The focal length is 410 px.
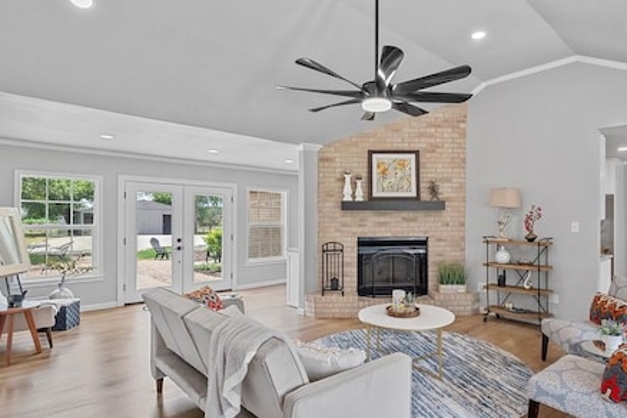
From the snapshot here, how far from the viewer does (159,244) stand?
280 inches

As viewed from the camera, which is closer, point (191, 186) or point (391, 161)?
point (391, 161)

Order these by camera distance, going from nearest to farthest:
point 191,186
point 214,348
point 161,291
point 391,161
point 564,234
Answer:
point 214,348, point 161,291, point 564,234, point 391,161, point 191,186

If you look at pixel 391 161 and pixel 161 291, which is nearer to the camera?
pixel 161 291

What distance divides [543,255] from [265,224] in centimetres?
519

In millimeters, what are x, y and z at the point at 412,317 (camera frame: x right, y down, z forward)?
(889, 960, 3514)

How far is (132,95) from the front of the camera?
13.5 feet

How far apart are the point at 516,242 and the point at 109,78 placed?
4.61 meters

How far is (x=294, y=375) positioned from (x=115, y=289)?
5603mm

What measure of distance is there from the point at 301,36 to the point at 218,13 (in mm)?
708

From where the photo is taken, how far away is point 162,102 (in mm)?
4328

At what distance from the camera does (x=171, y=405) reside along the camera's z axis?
9.91ft

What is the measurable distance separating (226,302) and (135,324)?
1938 mm

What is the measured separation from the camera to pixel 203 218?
752cm

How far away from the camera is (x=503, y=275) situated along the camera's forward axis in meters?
5.10

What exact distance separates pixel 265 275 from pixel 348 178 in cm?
334

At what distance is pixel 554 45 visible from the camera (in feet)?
13.5

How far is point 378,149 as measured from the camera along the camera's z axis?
587 centimetres

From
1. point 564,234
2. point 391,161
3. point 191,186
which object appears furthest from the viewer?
point 191,186

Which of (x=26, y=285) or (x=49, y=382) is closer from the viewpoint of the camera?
(x=49, y=382)

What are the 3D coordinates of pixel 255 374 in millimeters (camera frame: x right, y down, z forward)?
(-251, 743, 1856)

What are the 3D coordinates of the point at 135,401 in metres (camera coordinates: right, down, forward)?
(-1.28, 1.41, 3.13)

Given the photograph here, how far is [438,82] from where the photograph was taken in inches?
102
